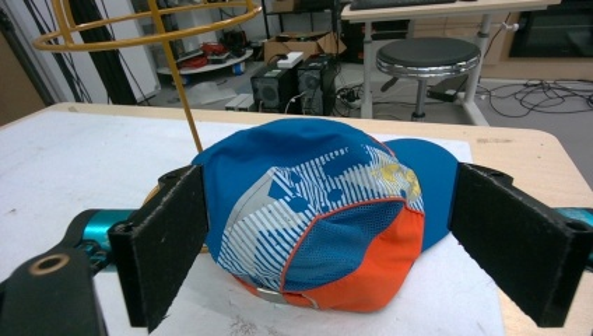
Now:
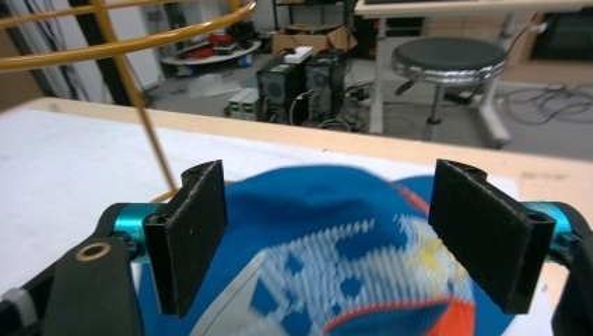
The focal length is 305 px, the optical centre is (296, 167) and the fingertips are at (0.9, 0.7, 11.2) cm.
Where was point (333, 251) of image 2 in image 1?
[321, 172]
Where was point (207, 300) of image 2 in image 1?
[238, 193]
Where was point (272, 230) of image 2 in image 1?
[278, 157]
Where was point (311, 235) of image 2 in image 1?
[305, 163]
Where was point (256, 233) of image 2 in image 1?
[268, 158]
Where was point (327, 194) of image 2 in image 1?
[315, 132]
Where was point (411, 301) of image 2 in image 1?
[375, 197]
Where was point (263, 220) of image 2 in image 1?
[273, 151]
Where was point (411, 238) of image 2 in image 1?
[374, 158]
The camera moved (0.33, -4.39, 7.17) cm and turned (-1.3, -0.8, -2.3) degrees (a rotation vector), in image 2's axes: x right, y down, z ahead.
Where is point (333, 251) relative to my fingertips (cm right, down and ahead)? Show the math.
Same point in image 1: (321, 172)
Lens distortion: small
Corrected for the turn = (321, 172) rotated by (1.3, 0.8, 2.3) degrees = (325, 166)
Shift in y = 166 − 251 = -85 px
Pixels from centre = 166 − 167 = -1 px
Depth = (focal length × move down − pixels from centre × move ahead) / shift = (305 × (-4.39) − (-1) × 7.17) / (-85) = (-1338.95 − (-7.17)) / (-85) = -1331.78 / (-85) = 15.7 cm
Right of the camera = (x − centre x) × depth / focal length = (333 − 296) × 15.7 / 305 = 1.9 cm
Down from the camera = (y − centre y) × depth / focal length = (251 − 167) × 15.7 / 305 = 4.3 cm
From the fingertips = (right, down, depth) − fingertips = (1.9, 4.3, 15.7) − (0.9, 0.7, 11.2) = (1.0, 3.6, 4.5) cm
Between the fingers? no
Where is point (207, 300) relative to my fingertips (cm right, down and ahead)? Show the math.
Same point in image 1: (238, 193)
Lens distortion: small
Corrected for the turn = (238, 193) rotated by (1.3, 0.8, 2.3) degrees = (242, 184)
Shift in y = 184 − 300 = -116 px
Pixels from centre = 184 − 167 = 17 px
Depth = (focal length × move down − pixels from centre × move ahead) / shift = (305 × (-4.39) − 17 × 7.17) / (-116) = (-1338.95 − 121.89) / (-116) = -1460.84 / (-116) = 12.6 cm
Right of the camera = (x − centre x) × depth / focal length = (207 − 296) × 12.6 / 305 = -3.7 cm
Down from the camera = (y − centre y) × depth / focal length = (300 − 167) × 12.6 / 305 = 5.5 cm
From the fingertips = (right, down, depth) − fingertips = (-3.7, 5.5, 12.6) − (0.9, 0.7, 11.2) = (-4.6, 4.8, 1.4) cm
Between the fingers? no
